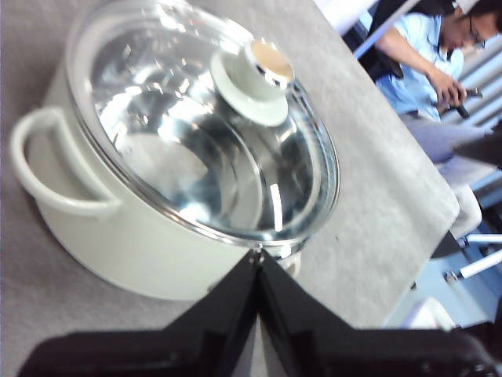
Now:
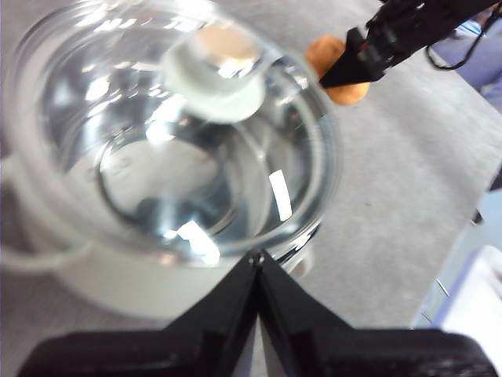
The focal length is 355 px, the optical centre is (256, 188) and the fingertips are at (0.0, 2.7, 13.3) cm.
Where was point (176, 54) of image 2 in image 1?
[222, 59]
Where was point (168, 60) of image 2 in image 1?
[215, 62]
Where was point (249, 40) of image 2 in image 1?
[287, 60]
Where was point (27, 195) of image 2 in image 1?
[66, 140]
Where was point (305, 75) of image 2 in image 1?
[312, 108]
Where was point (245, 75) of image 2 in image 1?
[283, 88]
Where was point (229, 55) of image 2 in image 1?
[269, 68]
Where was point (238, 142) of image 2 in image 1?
[238, 154]
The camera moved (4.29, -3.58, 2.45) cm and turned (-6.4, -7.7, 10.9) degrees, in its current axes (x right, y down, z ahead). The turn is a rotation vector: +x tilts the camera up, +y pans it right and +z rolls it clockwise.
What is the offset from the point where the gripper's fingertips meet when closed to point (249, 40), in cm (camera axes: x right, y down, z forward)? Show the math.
In image 1: (287, 60)
Lens distortion: small
Without the rotation = (287, 60) rotated by (6.4, 7.7, -10.9) degrees = (308, 2)
Disparity in x = 308 - 249 = 59 px
Pixels from centre = 308 - 256 = 52 px
Depth = (focal length * move right - pixels from centre * move ahead) / disparity = (355 * 4.29 - 52 * 2.45) / 59 = (1522.95 - 127.4) / 59 = 1395.55 / 59 = 23.7 cm
Right of the camera = (x - centre x) * depth / focal length = (249 - 256) * 23.7 / 355 = -0.5 cm
Down from the camera = (y - centre y) * depth / focal length = (40 - 188) * 23.7 / 355 = -9.9 cm
From the fingertips = (right, down, depth) - fingertips = (-0.5, -9.9, 23.7) - (0.0, 2.7, 13.3) = (-0.5, -12.6, 10.4) cm
Between the fingers? no
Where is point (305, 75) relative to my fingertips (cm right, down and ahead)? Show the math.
In image 1: (312, 108)
Lens distortion: small
Without the rotation = (312, 108) rotated by (6.4, 7.7, -10.9) degrees = (344, 48)
Disparity in x = 344 - 305 = 39 px
Pixels from centre = 344 - 256 = 88 px
Depth = (focal length * move right - pixels from centre * move ahead) / disparity = (355 * 4.29 - 88 * 2.45) / 39 = (1522.95 - 215.6) / 39 = 1307.35 / 39 = 33.5 cm
Right of the camera = (x - centre x) * depth / focal length = (305 - 256) * 33.5 / 355 = 4.6 cm
Down from the camera = (y - centre y) * depth / focal length = (75 - 188) * 33.5 / 355 = -10.7 cm
From the fingertips = (right, down, depth) - fingertips = (4.6, -10.7, 33.5) - (0.0, 2.7, 13.3) = (4.6, -13.4, 20.2) cm
Between the fingers? no
